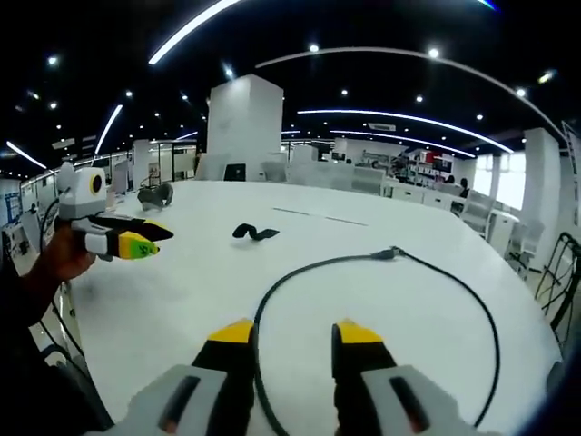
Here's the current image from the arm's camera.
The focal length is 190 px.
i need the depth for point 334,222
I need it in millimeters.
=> 502 millimeters
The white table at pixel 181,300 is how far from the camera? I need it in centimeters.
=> 19.2 centimeters
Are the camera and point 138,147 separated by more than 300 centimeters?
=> yes
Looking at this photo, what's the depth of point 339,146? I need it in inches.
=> 231.4 inches
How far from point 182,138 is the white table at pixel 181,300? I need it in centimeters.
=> 732.7 centimeters
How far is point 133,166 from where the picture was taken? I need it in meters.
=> 5.108 meters
